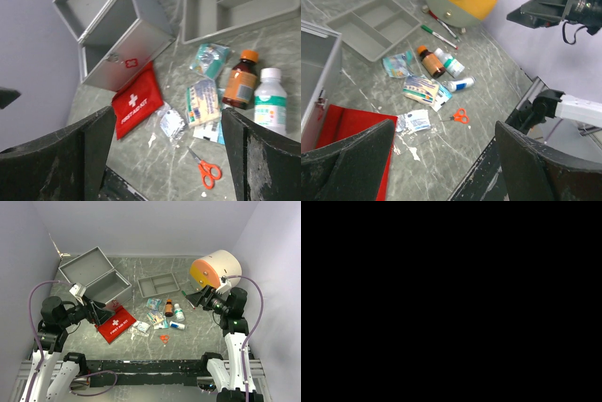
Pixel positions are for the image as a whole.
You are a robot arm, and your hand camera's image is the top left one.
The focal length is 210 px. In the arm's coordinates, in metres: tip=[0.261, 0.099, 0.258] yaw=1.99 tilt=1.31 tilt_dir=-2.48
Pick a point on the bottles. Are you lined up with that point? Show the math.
Bottles: at (241, 79)
Going straight down, the gripper lands at: (281, 133)
Error right in the image: about -0.037 m
Error up in the image: about 0.086 m
Image right, in the arm's axes = (cos(yaw), sin(yaw)) = (cos(1.99), sin(1.99)) = (-0.407, 0.913)
Image up, in the arm's axes = (-sin(yaw), cos(yaw)) = (-0.913, -0.407)
Move = error right * image right + error up * image up = -0.037 * (-0.407, 0.913) + 0.086 * (-0.913, -0.407) = (-0.063, -0.069) m
New position = tip + move = (0.261, 0.099) + (-0.063, -0.069) = (0.198, 0.030) m
Length of the move = sqrt((-0.063)^2 + (-0.069)^2) = 0.093 m
Lined up (within 0.02 m)? 0.093 >= 0.02, so no
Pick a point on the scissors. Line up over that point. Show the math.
Scissors: at (208, 170)
Going straight down, the gripper lands at: (281, 133)
Error right in the image: about -0.136 m
Error up in the image: about -0.057 m
Image right, in the arm's axes = (cos(yaw), sin(yaw)) = (cos(1.99), sin(1.99)) = (-0.407, 0.913)
Image up, in the arm's axes = (-sin(yaw), cos(yaw)) = (-0.913, -0.407)
Move = error right * image right + error up * image up = -0.136 * (-0.407, 0.913) + (-0.057) * (-0.913, -0.407) = (0.107, -0.101) m
New position = tip + move = (0.261, 0.099) + (0.107, -0.101) = (0.368, -0.002) m
Length of the move = sqrt(0.107^2 + (-0.101)^2) = 0.147 m
Lined up before moving (within 0.02 m)? 0.147 >= 0.02, so no
